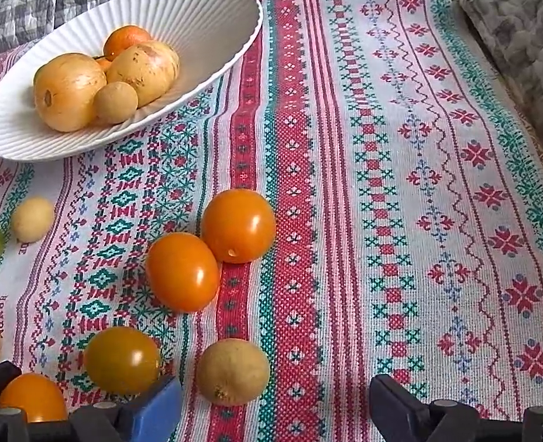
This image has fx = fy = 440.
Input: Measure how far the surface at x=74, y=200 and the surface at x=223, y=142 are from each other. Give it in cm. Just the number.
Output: 10
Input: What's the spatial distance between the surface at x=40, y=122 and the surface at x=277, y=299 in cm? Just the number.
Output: 22
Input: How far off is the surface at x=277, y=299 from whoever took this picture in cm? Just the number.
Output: 18
